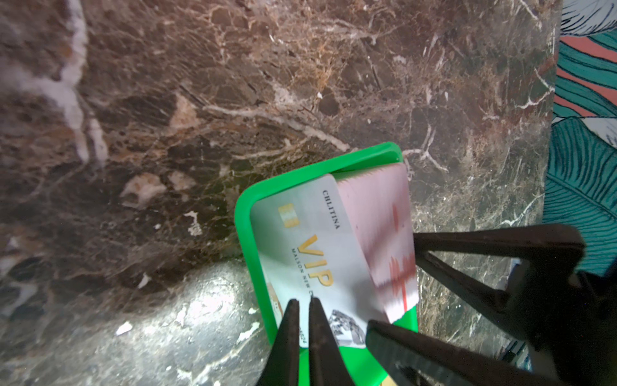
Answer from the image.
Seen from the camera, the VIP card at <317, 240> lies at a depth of 3.7 inches.
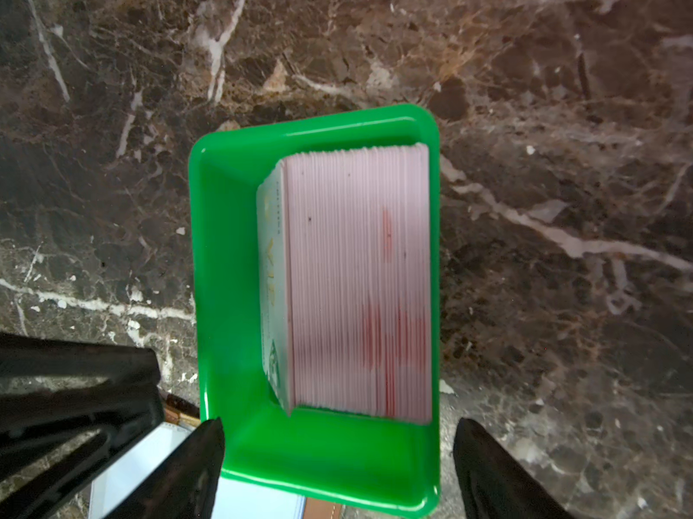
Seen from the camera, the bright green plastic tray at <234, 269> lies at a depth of 5.2 inches.
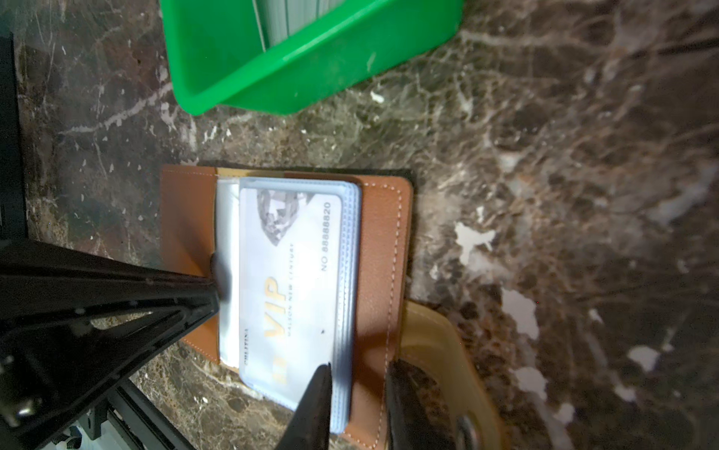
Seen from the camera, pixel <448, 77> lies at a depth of 3.2 inches.
